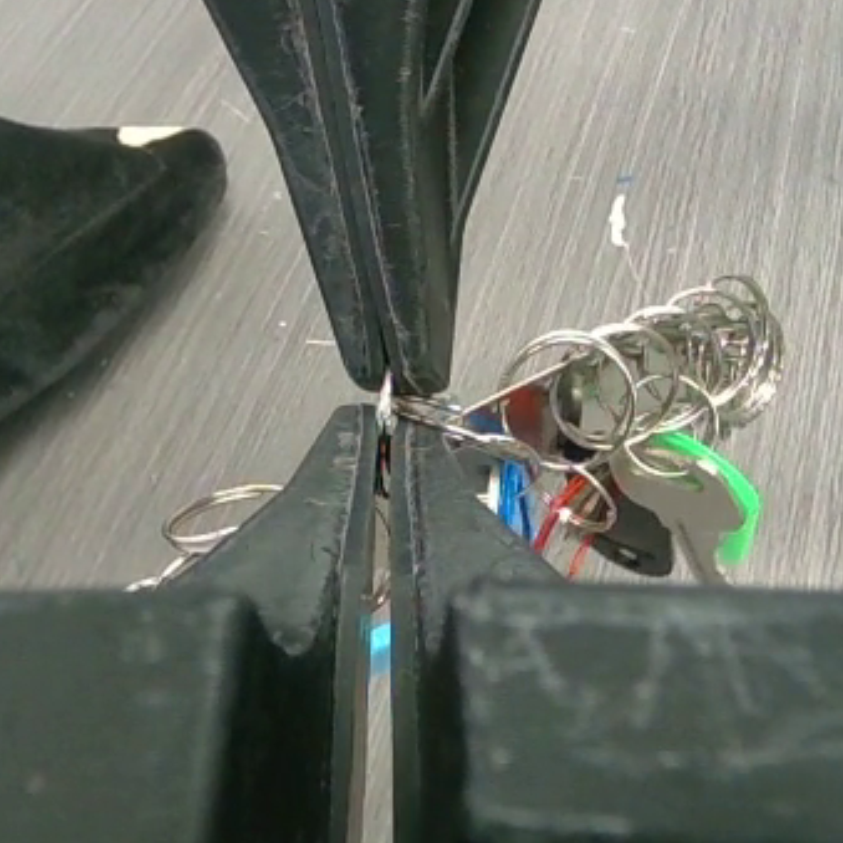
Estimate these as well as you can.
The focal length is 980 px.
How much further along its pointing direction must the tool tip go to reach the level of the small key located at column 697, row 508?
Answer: Close to 0.7 centimetres.
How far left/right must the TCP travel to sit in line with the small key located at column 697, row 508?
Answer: Maybe 5.9 centimetres right.
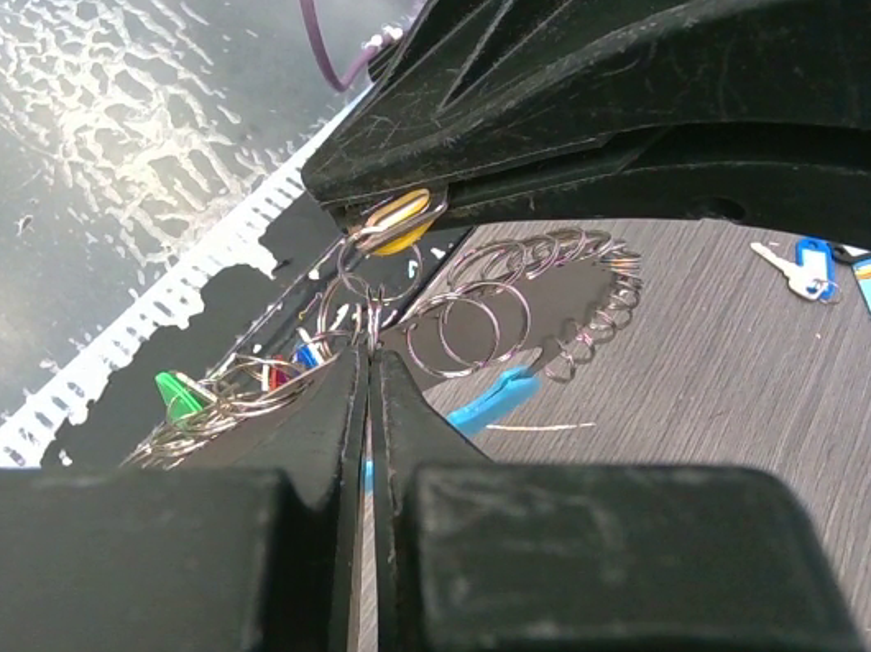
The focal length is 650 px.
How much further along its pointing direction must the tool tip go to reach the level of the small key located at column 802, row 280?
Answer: Close to 19.6 centimetres.
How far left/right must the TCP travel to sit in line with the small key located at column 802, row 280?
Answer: Maybe 28.5 centimetres right.
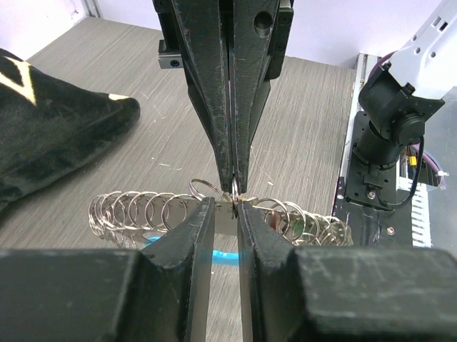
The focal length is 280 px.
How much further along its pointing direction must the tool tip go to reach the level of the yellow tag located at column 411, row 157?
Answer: Close to 22.8 centimetres.
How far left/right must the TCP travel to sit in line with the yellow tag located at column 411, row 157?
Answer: Maybe 30.2 centimetres right.
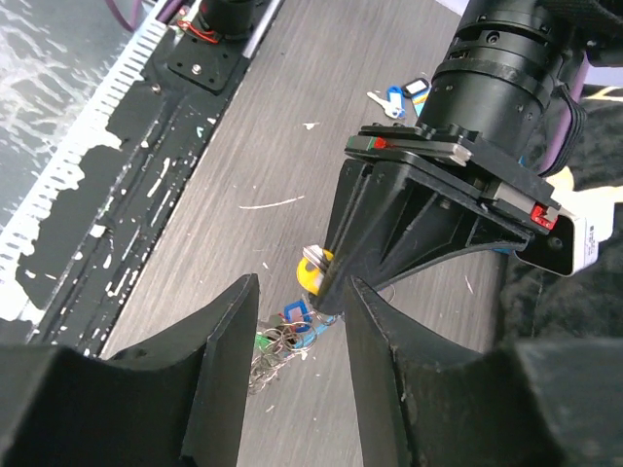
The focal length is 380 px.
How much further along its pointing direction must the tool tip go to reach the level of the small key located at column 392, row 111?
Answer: Close to 39.3 centimetres.
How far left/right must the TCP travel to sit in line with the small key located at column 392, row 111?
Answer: Maybe 12.2 centimetres right.
